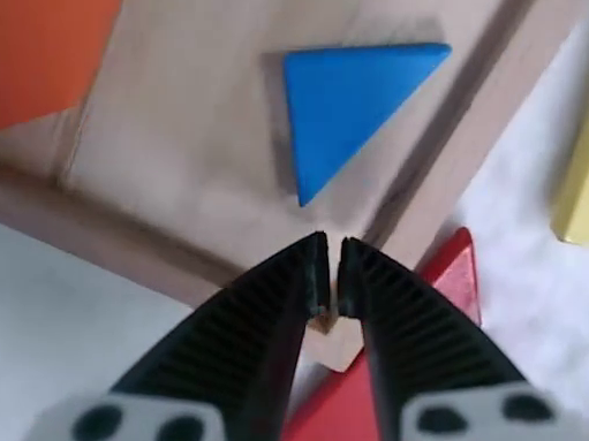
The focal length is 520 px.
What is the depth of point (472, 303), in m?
0.132
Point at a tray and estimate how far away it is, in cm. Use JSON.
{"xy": [515, 50], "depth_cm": 11.0}
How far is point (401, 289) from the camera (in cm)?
10.7
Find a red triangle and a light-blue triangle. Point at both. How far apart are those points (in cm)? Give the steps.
Red triangle: pixel (340, 415), depth ≈ 15.0 cm
Light-blue triangle: pixel (344, 103), depth ≈ 11.4 cm
Offset across the image ≈ 8.5 cm
Depth offset = 15.0 - 11.4 = 3.6 cm
Straight-line distance = √(offset across the image² + depth offset²) = √(8.5² + 3.6²) = 9.2 cm
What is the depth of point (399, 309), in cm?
10.1
